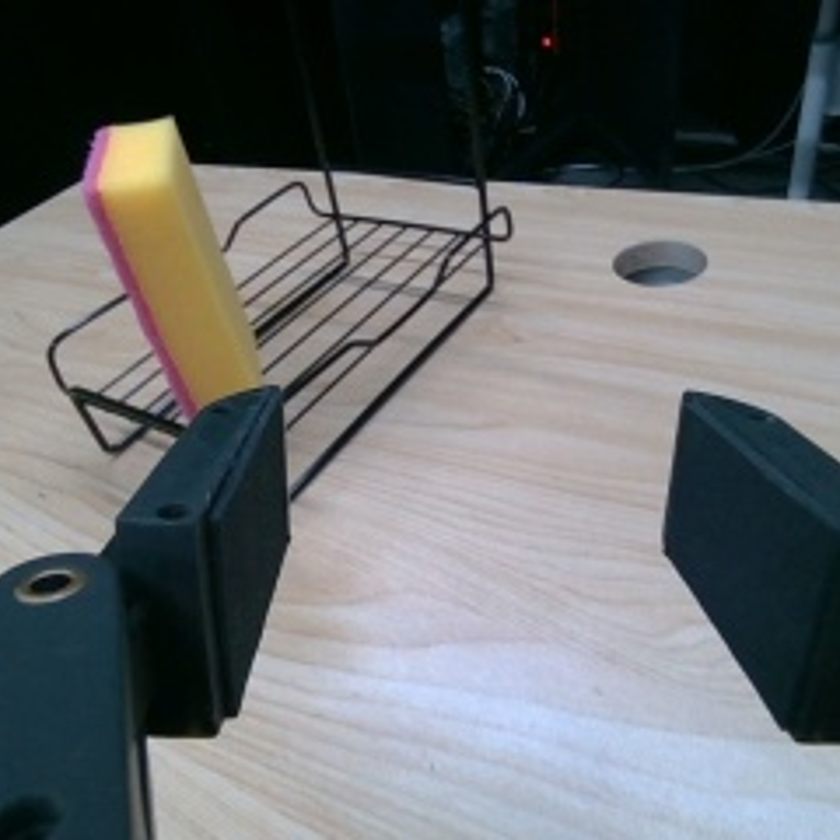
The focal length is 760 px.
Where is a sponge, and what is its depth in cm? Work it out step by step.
Position in the image: (145, 201)
Opposite edges: (123, 281), (215, 247)
Size in pixels = sqrt((215 - 123)^2 + (281 - 247)^2) = 98 px
Actual size: about 3.4 cm
Distance from the camera = focal length * actual size / size in pixels = 760 * 3.4 / 98 = 26.4 cm
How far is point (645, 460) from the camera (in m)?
0.307
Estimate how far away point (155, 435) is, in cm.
38.1
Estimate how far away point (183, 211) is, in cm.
25.5
